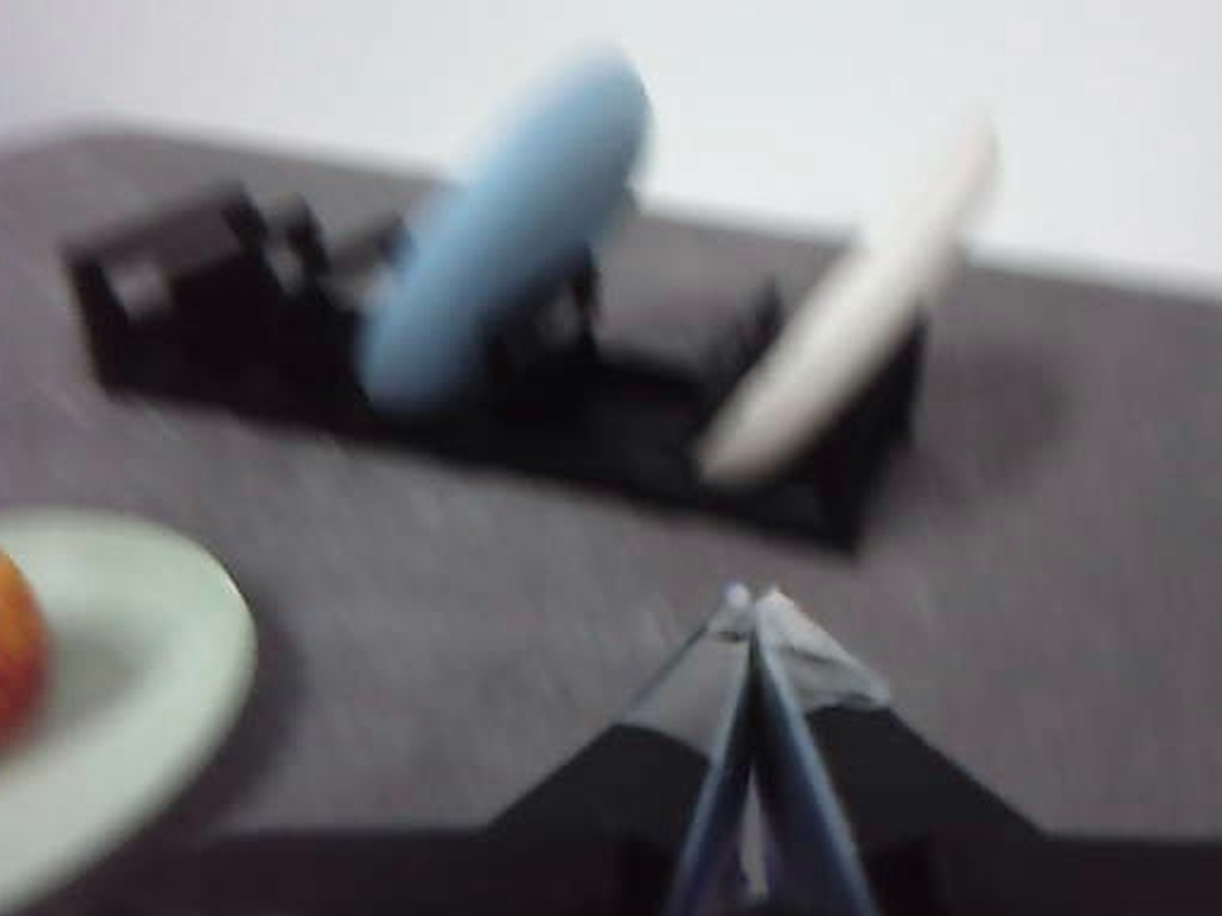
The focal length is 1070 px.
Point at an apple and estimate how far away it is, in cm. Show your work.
Position in the image: (1, 649)
Opposite edges: (10, 558), (10, 742)
Span in pixels = 742 − 558 = 184 px
Physical span ≈ 5.8 cm
Distance from the camera = focal length × physical span / span in pixels = 1070 × 5.8 / 184 = 33.7 cm
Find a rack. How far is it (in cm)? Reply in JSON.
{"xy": [237, 314], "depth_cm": 55.4}
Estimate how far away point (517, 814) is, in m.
0.083
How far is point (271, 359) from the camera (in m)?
0.518
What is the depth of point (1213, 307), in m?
0.729
